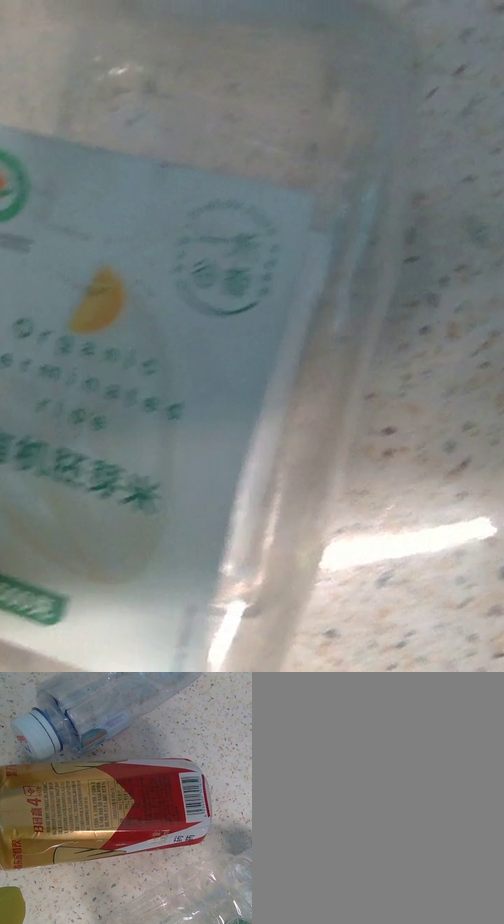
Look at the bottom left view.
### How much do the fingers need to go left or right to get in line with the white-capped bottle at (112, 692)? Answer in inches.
Close to 1.0 inches to the left.

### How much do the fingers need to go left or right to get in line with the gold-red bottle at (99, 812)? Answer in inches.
Close to 1.1 inches to the left.

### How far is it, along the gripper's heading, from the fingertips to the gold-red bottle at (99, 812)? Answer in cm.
6.3 centimeters or so.

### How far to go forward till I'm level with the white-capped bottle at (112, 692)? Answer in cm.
I'd say 12.8 centimeters.

